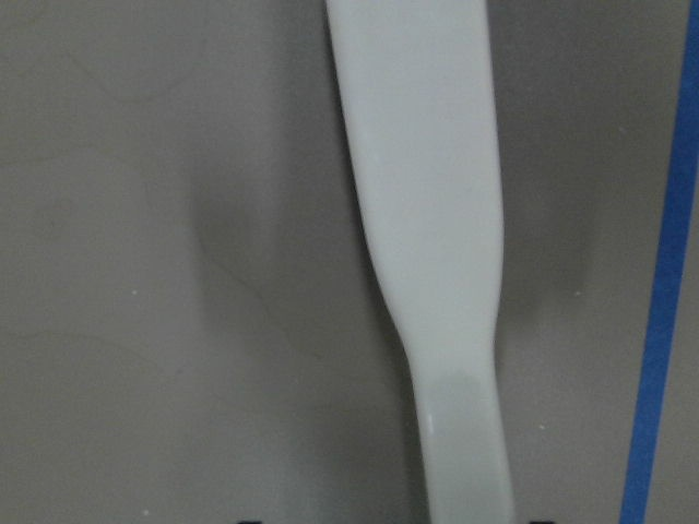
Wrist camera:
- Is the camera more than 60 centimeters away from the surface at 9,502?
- No.
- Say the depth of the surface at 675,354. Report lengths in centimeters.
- ~19.1 centimeters.
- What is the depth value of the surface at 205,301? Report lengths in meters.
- ~0.201 meters.
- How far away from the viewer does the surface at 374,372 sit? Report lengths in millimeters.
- ~202 millimeters.
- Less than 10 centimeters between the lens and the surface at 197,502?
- No.
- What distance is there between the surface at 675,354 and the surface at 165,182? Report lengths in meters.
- ~0.204 meters.
